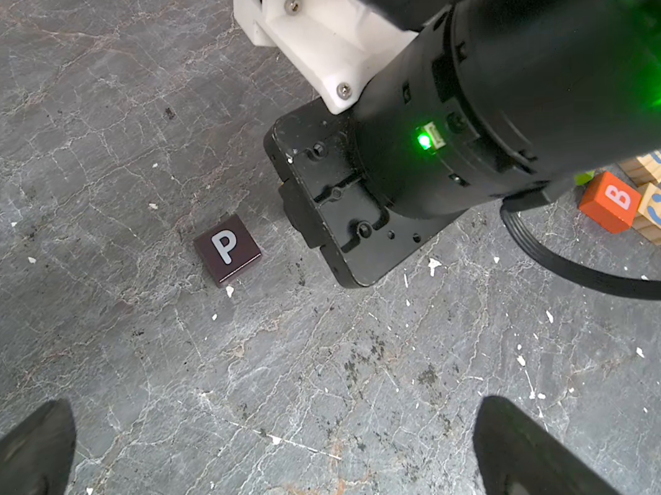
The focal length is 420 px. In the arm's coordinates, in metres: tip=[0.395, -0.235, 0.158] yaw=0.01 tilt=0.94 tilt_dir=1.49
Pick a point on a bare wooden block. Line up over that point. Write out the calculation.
Bare wooden block: at (658, 221)
Spot straight below the gripper: (243, 421)
Gap right in the picture ~ 0.288 m
Gap up in the picture ~ 0.116 m
Picture right, in the arm's axes = (cos(yaw), sin(yaw)) = (cos(0.01), sin(0.01)) = (1.000, 0.010)
Picture up, in the arm's axes = (-sin(yaw), cos(yaw)) = (-0.010, 1.000)
Move = gap right * picture right + gap up * picture up = 0.288 * (1.000, 0.010) + 0.116 * (-0.010, 1.000) = (0.287, 0.119) m
Target = tip + move = (0.395, -0.235) + (0.287, 0.119) = (0.682, -0.116) m
Distance to move = sqrt(0.287**2 + 0.119**2) = 0.311 m
Lined up to begin with (within 0.02 m)? 0.311 >= 0.02, so no
